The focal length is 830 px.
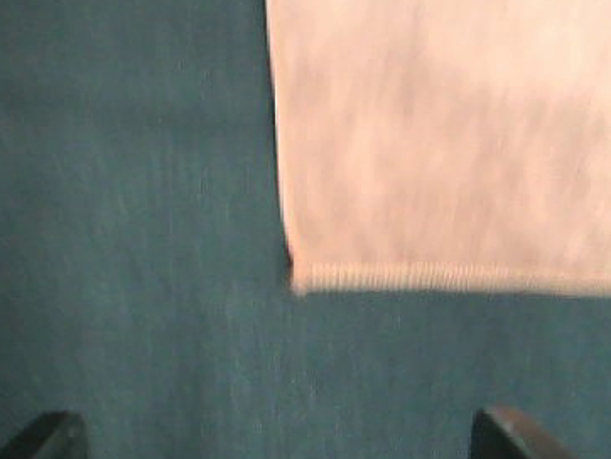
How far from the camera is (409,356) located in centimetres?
32.4

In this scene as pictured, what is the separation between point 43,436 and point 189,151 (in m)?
0.209

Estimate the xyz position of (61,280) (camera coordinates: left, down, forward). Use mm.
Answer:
(79, 17, 267)

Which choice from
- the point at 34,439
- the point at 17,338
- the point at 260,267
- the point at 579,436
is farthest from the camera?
the point at 579,436

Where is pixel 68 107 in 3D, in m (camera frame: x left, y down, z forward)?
(0.082, -0.042, 0.288)

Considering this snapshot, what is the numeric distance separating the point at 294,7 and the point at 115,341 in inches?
6.47

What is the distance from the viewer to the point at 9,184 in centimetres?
26.9

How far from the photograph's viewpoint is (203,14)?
1.078 feet

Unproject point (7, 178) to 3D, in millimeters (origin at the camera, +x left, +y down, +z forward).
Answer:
(97, -17, 269)

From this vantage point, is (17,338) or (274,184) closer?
(17,338)

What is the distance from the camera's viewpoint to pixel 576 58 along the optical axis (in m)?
0.431

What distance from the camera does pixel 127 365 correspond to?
0.880ft

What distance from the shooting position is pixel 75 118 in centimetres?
28.7

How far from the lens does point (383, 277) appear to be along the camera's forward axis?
330mm

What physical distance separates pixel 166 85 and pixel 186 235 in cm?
5.9

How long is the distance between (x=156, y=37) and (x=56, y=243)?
9.2 cm

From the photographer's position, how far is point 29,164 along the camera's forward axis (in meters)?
0.274

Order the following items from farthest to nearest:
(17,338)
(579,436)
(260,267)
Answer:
(579,436), (260,267), (17,338)

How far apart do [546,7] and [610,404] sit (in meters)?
0.199

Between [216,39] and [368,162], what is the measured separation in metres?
0.079

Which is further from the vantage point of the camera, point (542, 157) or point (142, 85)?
point (542, 157)

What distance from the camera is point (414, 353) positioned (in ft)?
1.069
